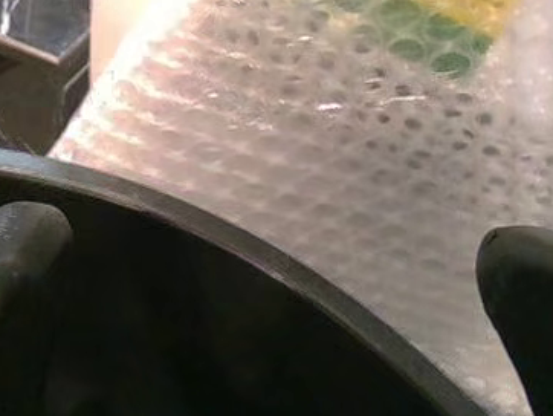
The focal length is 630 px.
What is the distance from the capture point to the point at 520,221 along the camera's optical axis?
16.8 cm

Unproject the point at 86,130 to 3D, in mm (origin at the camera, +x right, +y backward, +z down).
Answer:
(-57, -182, -23)

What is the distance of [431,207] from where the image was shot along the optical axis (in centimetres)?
17.1

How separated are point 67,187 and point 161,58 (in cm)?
4.3

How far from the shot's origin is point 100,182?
0.156m

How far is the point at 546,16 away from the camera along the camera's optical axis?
0.431 ft

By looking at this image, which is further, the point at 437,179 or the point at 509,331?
the point at 437,179

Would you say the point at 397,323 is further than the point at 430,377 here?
Yes

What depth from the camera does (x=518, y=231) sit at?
9.9 cm

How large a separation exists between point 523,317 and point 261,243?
0.260 ft

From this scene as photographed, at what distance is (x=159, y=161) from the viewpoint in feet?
0.580

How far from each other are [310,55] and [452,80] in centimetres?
3.3

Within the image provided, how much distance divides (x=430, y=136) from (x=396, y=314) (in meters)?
0.067

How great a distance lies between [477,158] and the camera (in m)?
0.158

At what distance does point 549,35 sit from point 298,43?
53 mm

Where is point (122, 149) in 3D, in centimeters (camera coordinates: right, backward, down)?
(-4.5, -17.8, -1.7)

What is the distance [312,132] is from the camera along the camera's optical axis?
0.522 ft

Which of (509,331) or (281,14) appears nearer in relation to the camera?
(509,331)

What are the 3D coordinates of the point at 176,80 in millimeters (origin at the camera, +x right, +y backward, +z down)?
(-27, -165, -35)

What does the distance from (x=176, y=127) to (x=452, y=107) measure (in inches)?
2.86

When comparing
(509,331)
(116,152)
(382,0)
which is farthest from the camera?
(116,152)

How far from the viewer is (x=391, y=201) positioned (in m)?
0.171

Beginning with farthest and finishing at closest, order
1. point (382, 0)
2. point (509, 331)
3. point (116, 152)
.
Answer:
1. point (116, 152)
2. point (382, 0)
3. point (509, 331)
